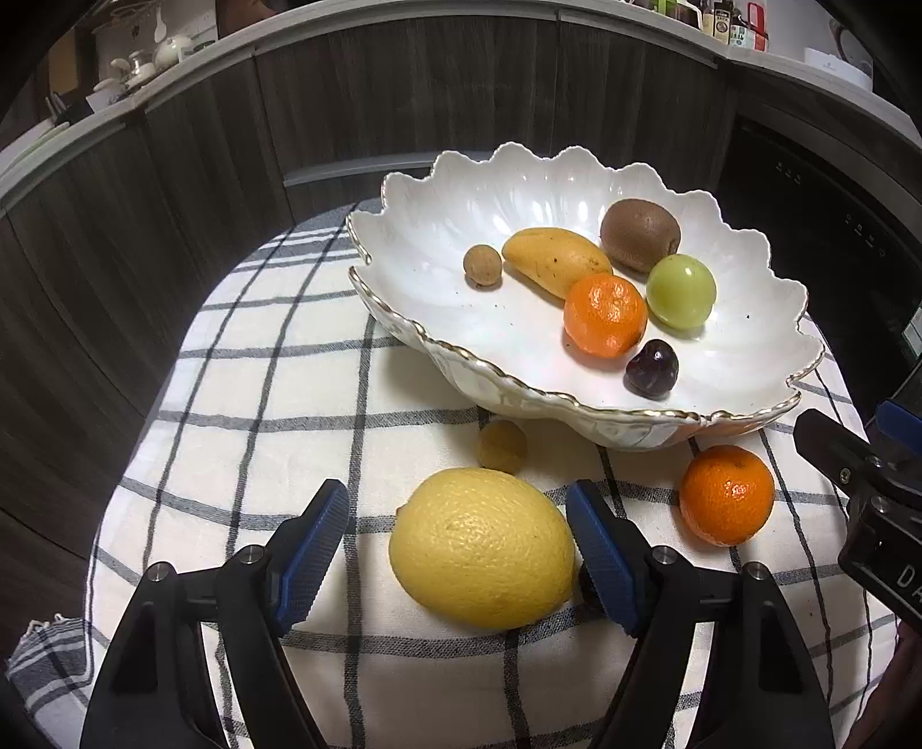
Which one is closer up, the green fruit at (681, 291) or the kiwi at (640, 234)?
the green fruit
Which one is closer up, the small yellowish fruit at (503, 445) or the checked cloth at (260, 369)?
the small yellowish fruit
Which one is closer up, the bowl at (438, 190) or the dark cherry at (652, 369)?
the dark cherry
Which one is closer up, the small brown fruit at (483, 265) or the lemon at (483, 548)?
the lemon
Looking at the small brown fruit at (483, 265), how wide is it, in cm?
roughly 2.5cm
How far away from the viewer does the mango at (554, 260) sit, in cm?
roughly 19.6cm
